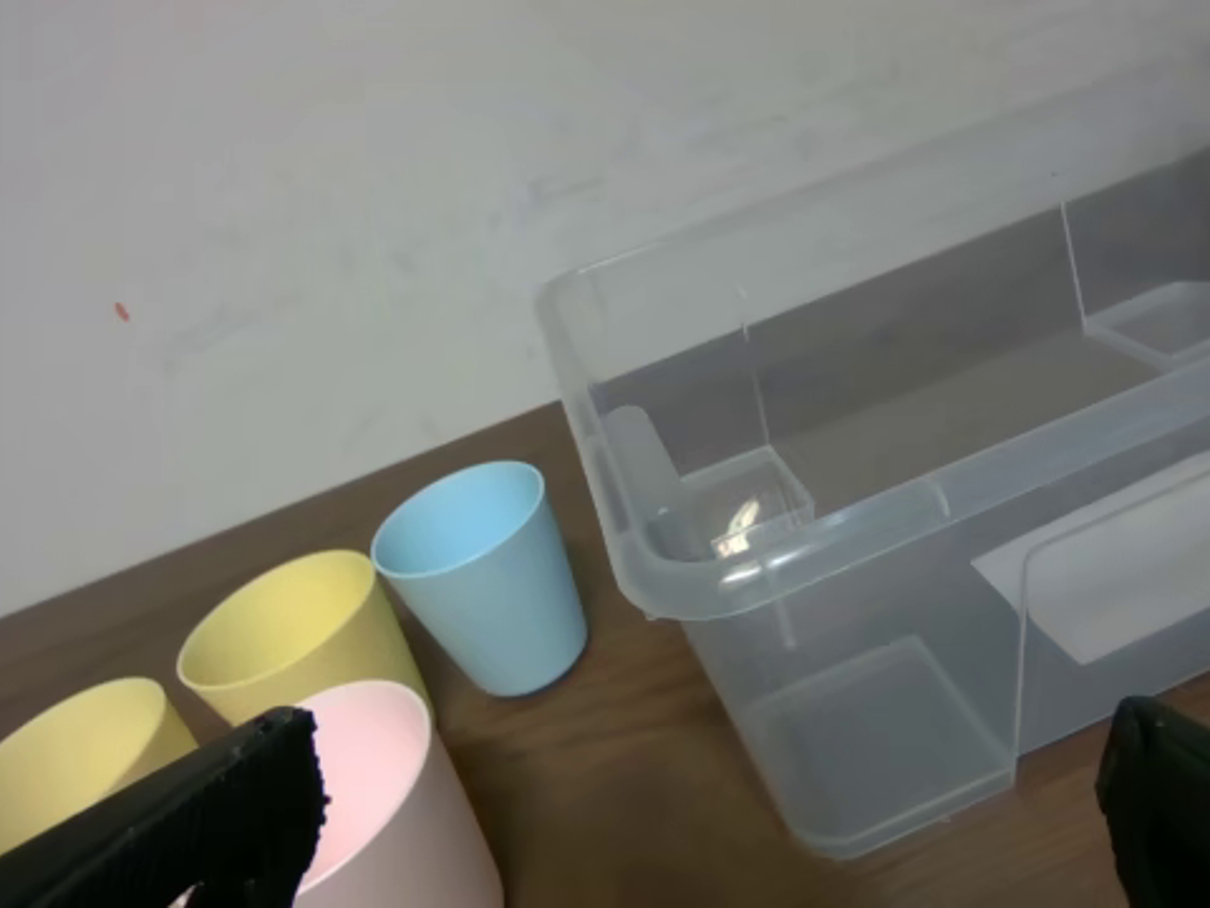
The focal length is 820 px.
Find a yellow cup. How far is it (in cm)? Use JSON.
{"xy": [311, 596], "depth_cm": 34.7}
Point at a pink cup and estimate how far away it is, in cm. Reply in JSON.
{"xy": [404, 856], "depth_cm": 21.9}
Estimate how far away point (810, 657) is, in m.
0.20
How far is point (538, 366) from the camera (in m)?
0.61
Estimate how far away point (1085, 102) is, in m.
0.44
